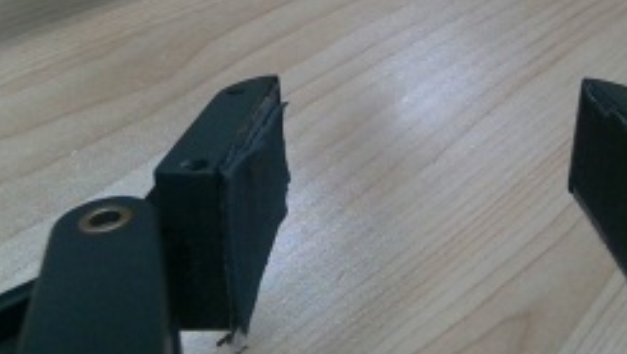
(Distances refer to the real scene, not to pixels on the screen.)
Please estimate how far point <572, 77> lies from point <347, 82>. 3.6in
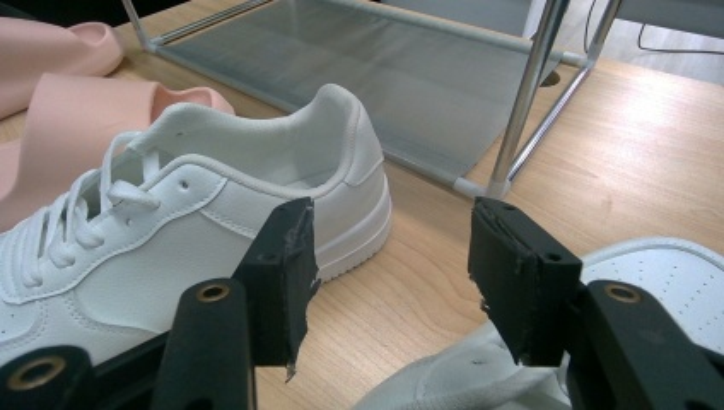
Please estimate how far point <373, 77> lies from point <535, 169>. 7.9in
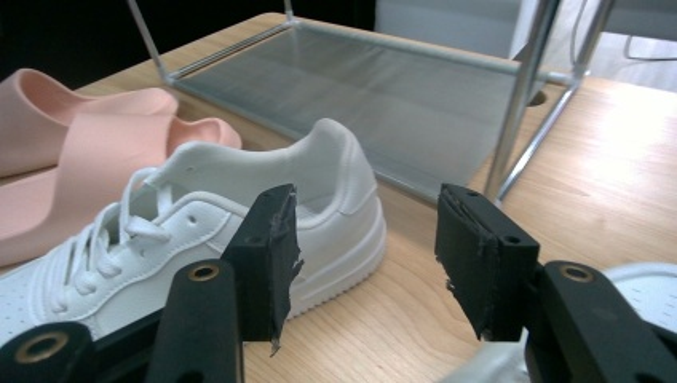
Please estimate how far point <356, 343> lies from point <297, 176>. 4.6in
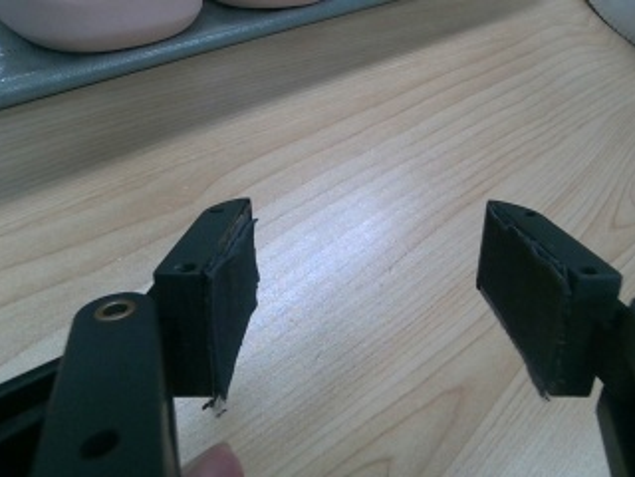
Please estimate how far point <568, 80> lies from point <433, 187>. 6.6in
